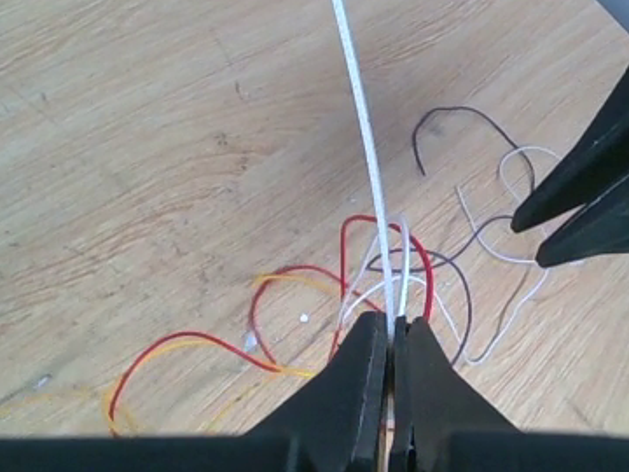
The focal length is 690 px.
How far into the scene is the spot at pixel (568,322), counting from the camera in millimetres? Return JSON.
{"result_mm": 474}
In terms of distance to the camera, which is greater: the spot at pixel (276,126) or the spot at pixel (13,324)? Return JSON.
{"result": "spot at pixel (276,126)"}
what depth is the spot at pixel (121,49) at
I need it in millimetres. Return JSON.
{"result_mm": 442}
How far into the scene is the spot at pixel (152,343), counting from the camera in millimetres? Return JSON.
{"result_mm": 366}
